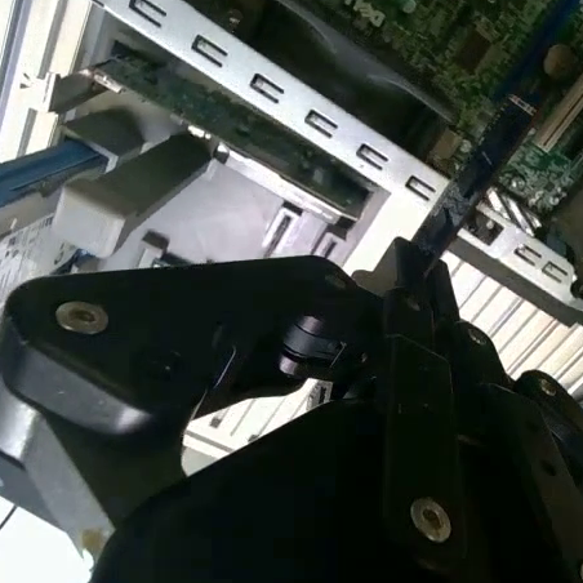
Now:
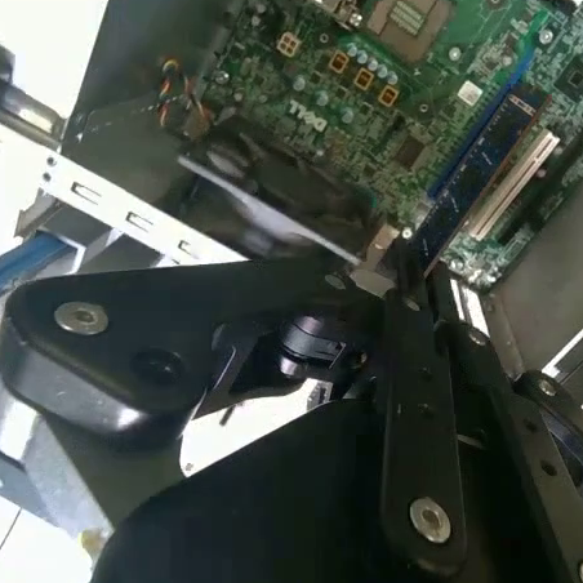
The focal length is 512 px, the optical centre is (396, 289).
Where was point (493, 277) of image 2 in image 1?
[556, 199]
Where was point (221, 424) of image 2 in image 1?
hidden
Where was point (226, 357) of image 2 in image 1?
on the gripper
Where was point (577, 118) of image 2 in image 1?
out of view
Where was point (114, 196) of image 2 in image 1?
[179, 18]
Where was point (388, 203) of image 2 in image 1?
[447, 111]
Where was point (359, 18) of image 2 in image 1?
out of view
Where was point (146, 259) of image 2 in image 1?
[183, 169]
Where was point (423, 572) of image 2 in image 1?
on the gripper
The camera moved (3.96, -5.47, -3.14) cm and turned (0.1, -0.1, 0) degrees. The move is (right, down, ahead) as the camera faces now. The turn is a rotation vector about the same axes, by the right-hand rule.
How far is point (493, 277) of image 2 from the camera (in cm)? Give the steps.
In image 1: (556, 199)
Lens distortion: small
Corrected for the turn = (556, 199) rotated by (-0.1, 0.1, 0) degrees = (557, 200)
Disparity in y = 200 − 277 = -77 px
Pixels from centre = 200 − 289 = -89 px
Depth = (focal length × move down − pixels from centre × move ahead) / disparity = (512 × (-5.47) − (-89) × (-3.14)) / (-77) = (-2800.64 − 279.46) / (-77) = -3080.1 / (-77) = 40.0 cm
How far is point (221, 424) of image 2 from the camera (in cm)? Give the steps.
In image 1: hidden, so can't triangulate
Depth by eye ≈ 47.5 cm
